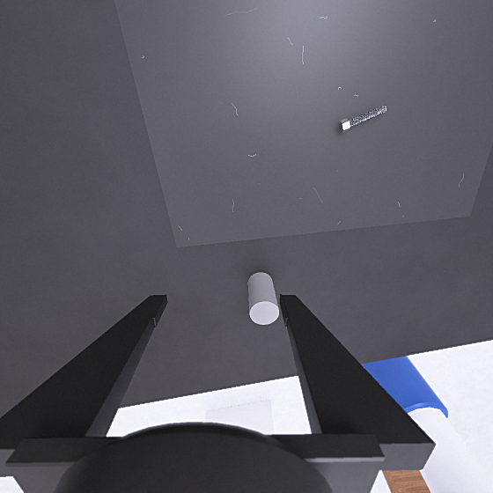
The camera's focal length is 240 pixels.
How far to go forward till I'm level with the cylinder? 8.2 cm
How far is it, along the gripper's heading, from the fingertips to the bolt? 11.8 cm
Checking alignment with the cylinder: does the arm go left or right? right
Quick one: lateral offset from the jaws to the bolt? right: 10.4 cm
Must the end effector translate rightward to align with point 337,143? yes
For alignment with point 91,83, how should the TCP move sideways and vertically in the tool frame? left: 11.5 cm; up: 12.7 cm
How far ahead, along the approach direction, is point 348,41 from the gripper fingers? 12.5 cm
